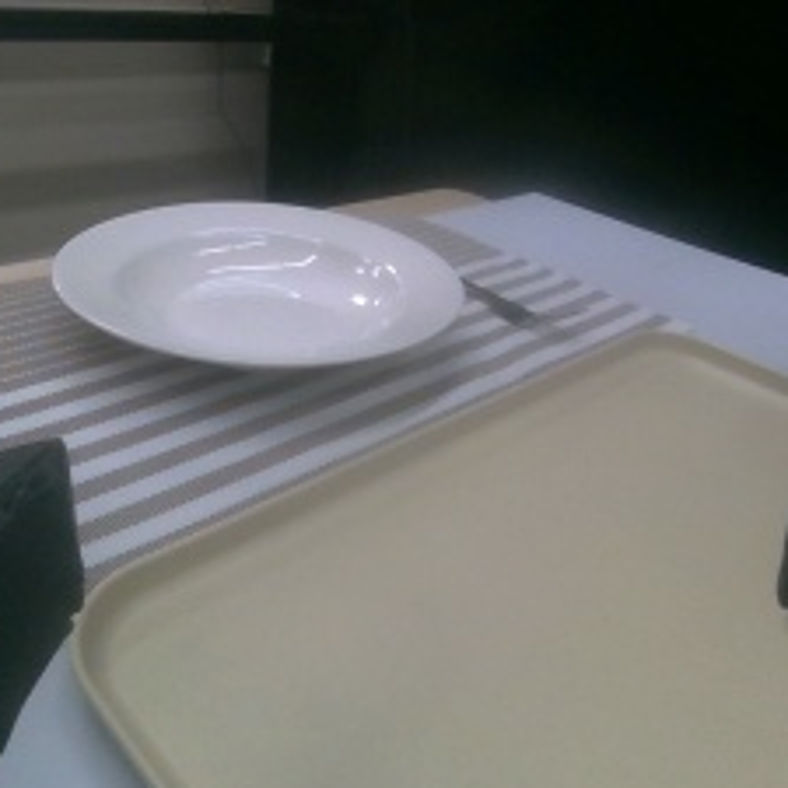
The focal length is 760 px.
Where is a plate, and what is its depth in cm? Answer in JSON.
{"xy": [246, 285], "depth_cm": 45.0}
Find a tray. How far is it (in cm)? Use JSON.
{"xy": [474, 649], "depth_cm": 24.2}
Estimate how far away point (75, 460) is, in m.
0.306
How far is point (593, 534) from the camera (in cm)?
29.6
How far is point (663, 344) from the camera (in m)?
0.440
